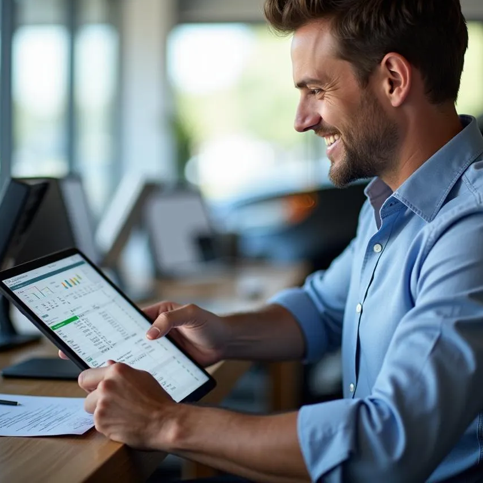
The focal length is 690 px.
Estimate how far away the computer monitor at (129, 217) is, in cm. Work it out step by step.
Edge pixels: (146, 177), (99, 264)
Real span ≈ 40.3 cm
Apparent span = √((146 − 99)² + (264 − 177)²) = 99 px
Depth = focal length × real span / apparent span = 690 × 40.3 / 99 = 280.9 cm
